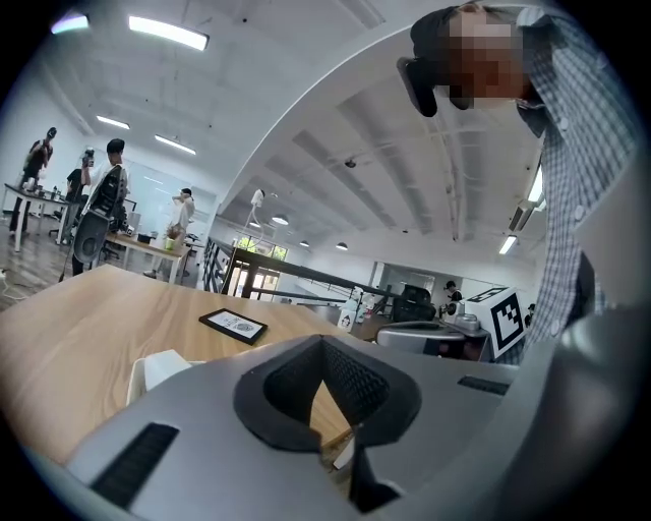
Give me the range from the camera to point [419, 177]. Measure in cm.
281.2 cm
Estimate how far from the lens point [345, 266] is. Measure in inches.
239.8 in
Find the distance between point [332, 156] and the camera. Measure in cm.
316.7 cm
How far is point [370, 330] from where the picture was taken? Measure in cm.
96.8 cm
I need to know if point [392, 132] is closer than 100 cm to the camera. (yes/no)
no
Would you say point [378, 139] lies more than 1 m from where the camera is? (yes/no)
yes
